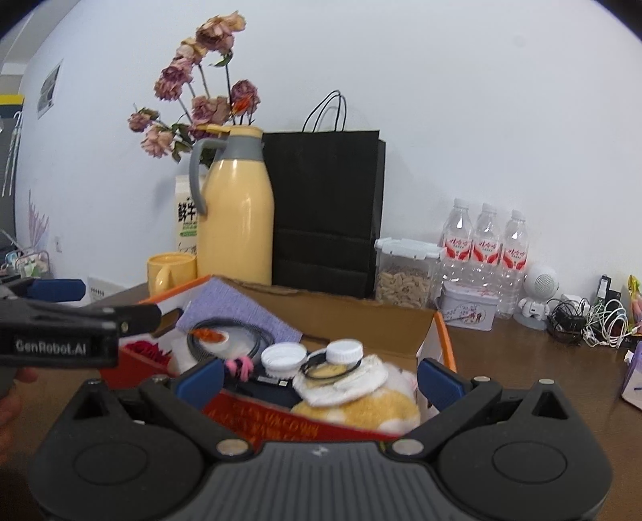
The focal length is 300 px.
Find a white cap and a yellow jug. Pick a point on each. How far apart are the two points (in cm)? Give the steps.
White cap: at (346, 351), depth ≈ 23.2 cm
Yellow jug: at (235, 203), depth ≈ 45.5 cm
Gap across the image ≈ 24.6 cm
Depth gap = 45.5 − 23.2 = 22.3 cm
Distance = √(gap across the image² + depth gap²) = √(24.6² + 22.3²) = 33.2 cm
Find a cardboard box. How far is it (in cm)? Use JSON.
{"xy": [395, 333], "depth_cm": 37.6}
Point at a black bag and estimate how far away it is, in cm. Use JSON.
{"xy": [326, 178], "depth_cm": 53.5}
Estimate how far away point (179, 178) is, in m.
0.573
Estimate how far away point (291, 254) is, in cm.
59.5
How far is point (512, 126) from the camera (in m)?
0.472
